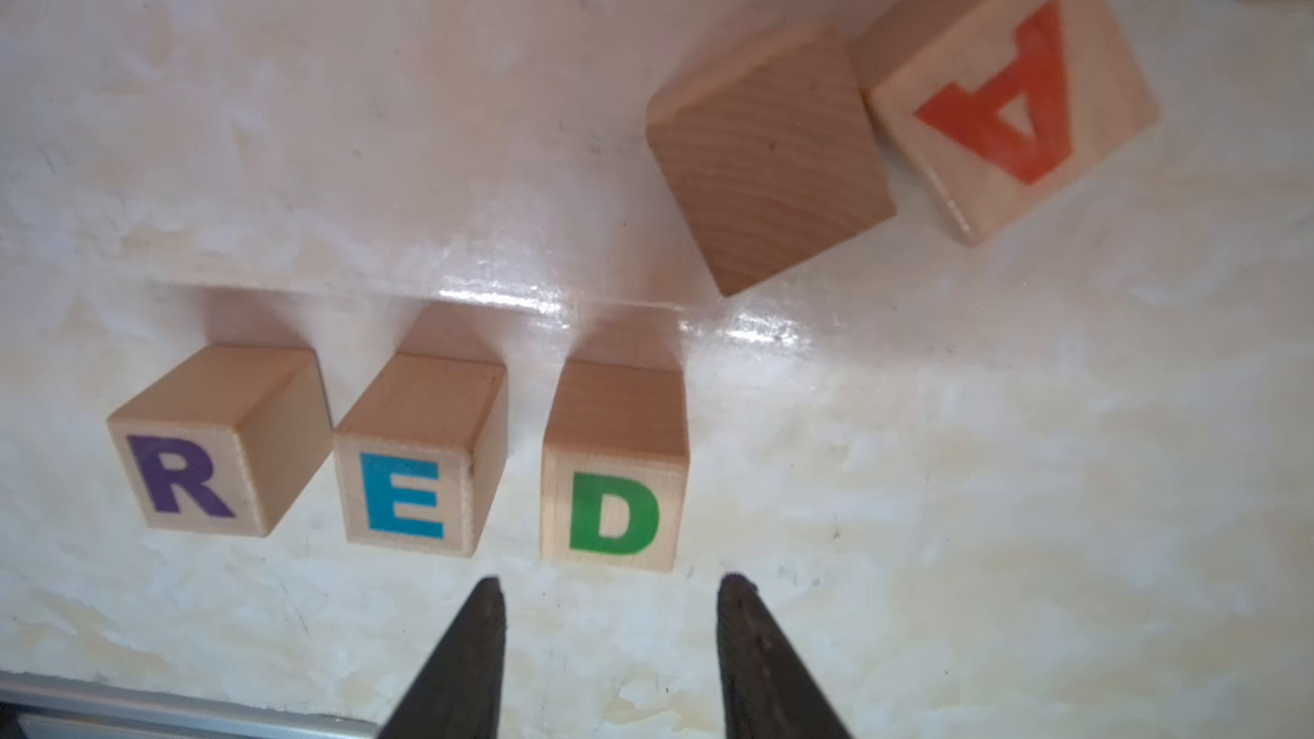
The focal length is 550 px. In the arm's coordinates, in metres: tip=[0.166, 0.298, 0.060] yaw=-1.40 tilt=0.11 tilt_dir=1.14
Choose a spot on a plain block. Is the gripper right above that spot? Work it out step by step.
Plain block: at (769, 160)
Going straight down, the gripper lands at: (616, 518)
Error right in the picture ≈ 0.022 m
Error up in the picture ≈ 0.069 m
Picture right, in the arm's axes = (cos(yaw), sin(yaw)) = (cos(-1.40), sin(-1.40)) = (0.170, -0.985)
Picture up, in the arm's axes = (-sin(yaw), cos(yaw)) = (0.985, 0.170)
Move = error right · picture right + error up · picture up = 0.022 · (0.170, -0.985) + 0.069 · (0.985, 0.170) = (0.072, -0.010) m
Goal = tip + move = (0.166, 0.298) + (0.072, -0.010) = (0.238, 0.288) m
Length of the move = √(0.072² + (-0.010)²) = 0.073 m
Lined up (within 0.02 m)? 0.073 ≥ 0.02, so no
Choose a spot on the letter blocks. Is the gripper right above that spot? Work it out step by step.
Letter blocks: at (402, 476)
Going straight down, the gripper lands at: (616, 518)
Error right in the picture ≈ -0.044 m
Error up in the picture ≈ 0.008 m
Picture right, in the arm's axes = (cos(yaw), sin(yaw)) = (cos(-1.40), sin(-1.40)) = (0.170, -0.985)
Picture up, in the arm's axes = (-sin(yaw), cos(yaw)) = (0.985, 0.170)
Move = error right · picture right + error up · picture up = -0.044 · (0.170, -0.985) + 0.008 · (0.985, 0.170) = (0.000, 0.045) m
Goal = tip + move = (0.166, 0.298) + (0.000, 0.045) = (0.166, 0.343) m
Length of the move = √(0.000² + 0.045²) = 0.045 m
Lined up (within 0.02 m)? 0.045 ≥ 0.02, so no
